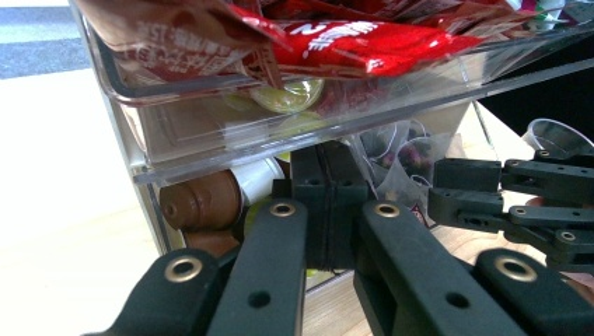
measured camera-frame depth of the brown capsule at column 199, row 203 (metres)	0.177
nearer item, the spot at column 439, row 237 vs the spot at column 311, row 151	spot at column 311, row 151
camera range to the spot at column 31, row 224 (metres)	0.234
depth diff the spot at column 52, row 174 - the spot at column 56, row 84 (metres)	-0.062
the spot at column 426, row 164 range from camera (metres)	0.262
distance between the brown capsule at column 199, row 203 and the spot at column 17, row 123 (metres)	0.242
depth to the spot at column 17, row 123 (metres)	0.286
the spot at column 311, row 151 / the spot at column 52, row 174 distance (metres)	0.264
